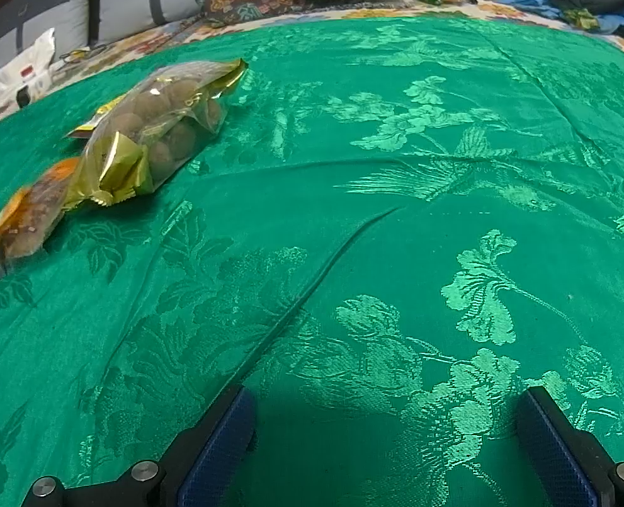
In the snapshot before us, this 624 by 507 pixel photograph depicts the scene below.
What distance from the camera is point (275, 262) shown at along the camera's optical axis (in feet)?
0.526

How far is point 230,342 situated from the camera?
13.8 cm

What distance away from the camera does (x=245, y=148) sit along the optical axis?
228 mm

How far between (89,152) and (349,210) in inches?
5.76

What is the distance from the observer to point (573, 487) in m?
0.058

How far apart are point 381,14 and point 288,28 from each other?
403 mm

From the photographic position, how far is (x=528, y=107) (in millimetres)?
231

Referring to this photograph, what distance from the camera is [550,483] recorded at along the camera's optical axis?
7.0 cm

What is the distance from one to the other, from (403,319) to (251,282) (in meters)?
0.062

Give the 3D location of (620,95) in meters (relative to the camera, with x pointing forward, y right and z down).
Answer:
(0.250, 0.271, -0.156)

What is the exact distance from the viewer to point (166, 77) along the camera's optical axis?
0.704 ft

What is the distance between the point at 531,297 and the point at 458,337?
0.115ft

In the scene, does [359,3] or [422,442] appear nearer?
[422,442]

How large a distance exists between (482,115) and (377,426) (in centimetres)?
20.7

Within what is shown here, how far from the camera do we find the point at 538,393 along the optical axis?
0.094 m

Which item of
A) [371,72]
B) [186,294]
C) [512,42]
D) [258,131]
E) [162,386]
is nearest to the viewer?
[162,386]

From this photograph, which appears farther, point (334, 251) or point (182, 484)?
point (334, 251)

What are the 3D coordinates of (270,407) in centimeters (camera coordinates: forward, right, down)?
(11.9, -1.5, 4.9)

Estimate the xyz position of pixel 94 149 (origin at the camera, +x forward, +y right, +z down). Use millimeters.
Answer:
(183, -120, -58)

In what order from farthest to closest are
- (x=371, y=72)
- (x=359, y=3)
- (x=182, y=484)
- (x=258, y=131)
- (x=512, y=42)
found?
(x=359, y=3)
(x=512, y=42)
(x=371, y=72)
(x=258, y=131)
(x=182, y=484)

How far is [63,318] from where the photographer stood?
6.30 inches

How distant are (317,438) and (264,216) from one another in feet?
0.344

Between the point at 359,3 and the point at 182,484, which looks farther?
the point at 359,3
